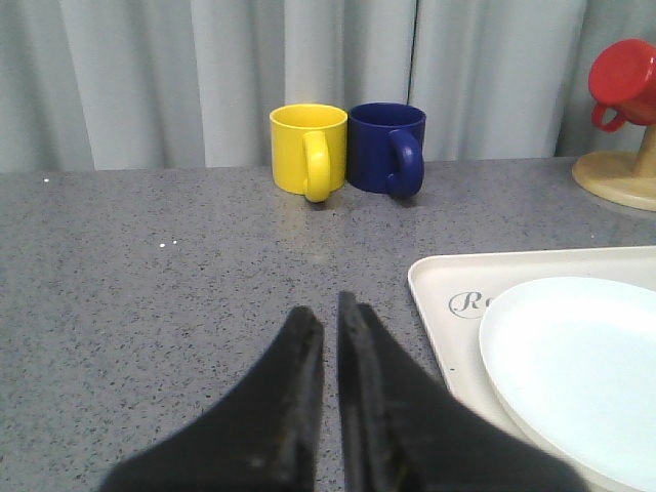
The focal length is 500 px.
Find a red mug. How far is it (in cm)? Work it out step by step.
Pixel: (622, 74)
Endpoints: (622, 41), (622, 125)
Apparent size = 125 - 41 = 84 px
True size ~ 8.7 cm
Distance from the camera = focal length * true size / apparent size = 500 * 8.7 / 84 = 51.8 cm
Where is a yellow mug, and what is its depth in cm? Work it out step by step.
Pixel: (309, 132)
Endpoints: (272, 152), (344, 152)
Apparent size = 344 - 272 = 72 px
True size ~ 8.3 cm
Distance from the camera = focal length * true size / apparent size = 500 * 8.3 / 72 = 57.6 cm
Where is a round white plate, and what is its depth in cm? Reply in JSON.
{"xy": [568, 342], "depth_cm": 36.3}
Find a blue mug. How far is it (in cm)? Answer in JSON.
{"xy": [385, 130], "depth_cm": 53.6}
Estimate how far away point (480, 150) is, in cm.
67.1
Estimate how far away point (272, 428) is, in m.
0.068
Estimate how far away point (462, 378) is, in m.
0.336
